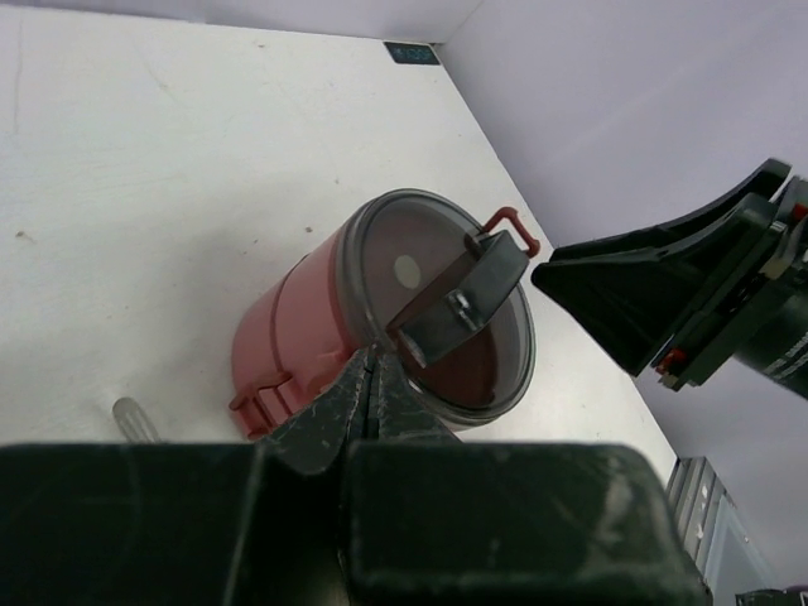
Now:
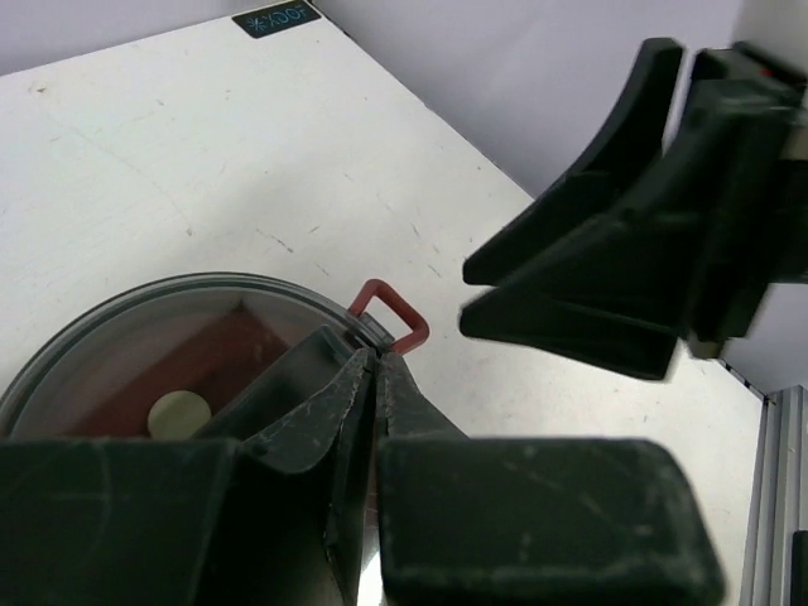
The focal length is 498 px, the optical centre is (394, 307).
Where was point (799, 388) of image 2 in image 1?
[704, 459]
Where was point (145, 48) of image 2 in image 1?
[327, 42]
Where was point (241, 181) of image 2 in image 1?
[373, 160]
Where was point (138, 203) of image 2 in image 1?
[308, 148]
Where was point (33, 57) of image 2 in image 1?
[260, 22]
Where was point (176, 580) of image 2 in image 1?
on the gripper
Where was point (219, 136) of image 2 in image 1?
[363, 123]
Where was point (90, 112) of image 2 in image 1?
[287, 73]
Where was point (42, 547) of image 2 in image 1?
on the gripper
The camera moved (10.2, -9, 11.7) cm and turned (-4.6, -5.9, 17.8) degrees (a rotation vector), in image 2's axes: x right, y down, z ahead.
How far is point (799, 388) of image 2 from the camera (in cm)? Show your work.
Same point in image 1: (704, 459)
Lens distortion: small
Corrected for the turn = (704, 459) rotated by (4.6, 5.9, -17.8) degrees = (803, 311)
Shift in y = 311 - 388 = -77 px
Pixels from centre = 311 - 307 = 4 px
Depth = (focal length * move down - pixels from centre * move ahead) / shift = (498 * (-9) - 4 * 11.7) / (-77) = (-4482 - 46.8) / (-77) = -4528.8 / (-77) = 58.8 cm
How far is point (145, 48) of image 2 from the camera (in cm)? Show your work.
Same point in image 1: (327, 42)
Lens distortion: small
Corrected for the turn = (327, 42) rotated by (4.6, 5.9, -17.8) degrees = (290, 21)
Shift in x = 290 - 145 = 145 px
Pixels from centre = 290 - 394 = -104 px
Depth = (focal length * move right - pixels from centre * move ahead) / shift = (498 * 10.2 - (-104) * 11.7) / 145 = (5079.6 - (-1216.8)) / 145 = 6296.4 / 145 = 43.4 cm
